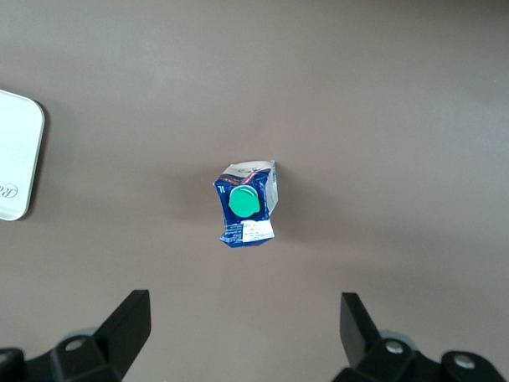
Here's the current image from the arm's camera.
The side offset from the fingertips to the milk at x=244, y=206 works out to 1.4cm left.
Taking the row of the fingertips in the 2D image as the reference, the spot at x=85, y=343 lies below it.
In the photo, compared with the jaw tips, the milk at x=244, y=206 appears higher.
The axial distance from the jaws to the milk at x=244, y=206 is 18.7cm.
